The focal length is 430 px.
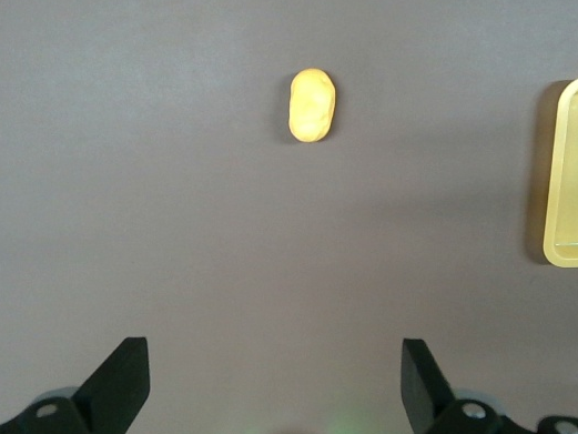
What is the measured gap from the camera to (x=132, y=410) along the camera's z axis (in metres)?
0.14

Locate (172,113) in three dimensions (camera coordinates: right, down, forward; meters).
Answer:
(-0.160, -0.142, 0.591)

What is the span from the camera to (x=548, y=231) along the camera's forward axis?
0.59m

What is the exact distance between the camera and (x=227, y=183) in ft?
2.00

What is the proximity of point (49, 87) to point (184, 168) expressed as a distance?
21.2 cm

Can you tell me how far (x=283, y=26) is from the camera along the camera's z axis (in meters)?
0.56

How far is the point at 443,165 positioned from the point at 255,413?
0.48m

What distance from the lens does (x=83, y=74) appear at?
0.58 metres

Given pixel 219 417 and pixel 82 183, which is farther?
pixel 219 417

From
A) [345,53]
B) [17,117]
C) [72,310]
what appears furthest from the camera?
[72,310]

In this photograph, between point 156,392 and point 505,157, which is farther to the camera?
point 156,392

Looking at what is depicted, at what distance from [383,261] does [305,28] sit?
34.0cm

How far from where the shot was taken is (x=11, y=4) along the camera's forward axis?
56.4cm

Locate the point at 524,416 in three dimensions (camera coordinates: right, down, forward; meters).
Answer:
(0.374, 0.317, 0.675)

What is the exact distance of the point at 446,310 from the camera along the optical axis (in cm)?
63.8

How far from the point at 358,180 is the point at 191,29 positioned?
30.2cm

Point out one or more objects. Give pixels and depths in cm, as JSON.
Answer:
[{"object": "potato", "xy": [312, 106], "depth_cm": 53.5}]

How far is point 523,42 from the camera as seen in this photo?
54.1 cm
